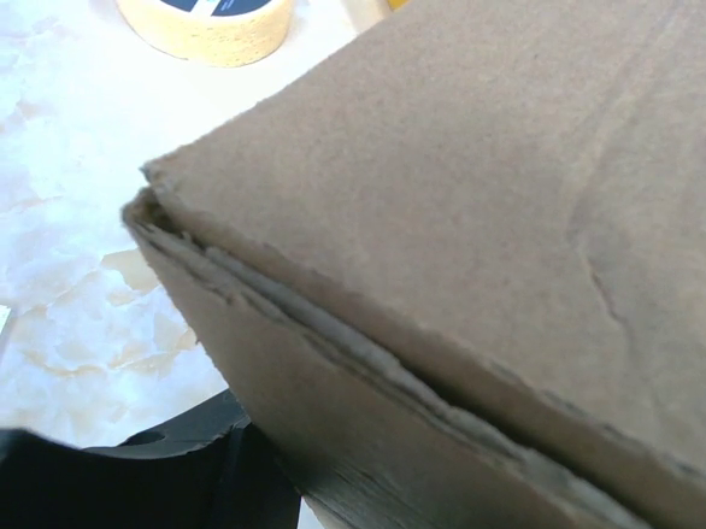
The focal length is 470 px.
Compared with panning left, does panning the camera right carry more or less chance of the cardboard at (x=515, y=193) blocking the middle of the view?
More.
Scanning this image right to left, as in Arabic, would you reach the cardboard at (x=515, y=193) before or after the centre?
Before.
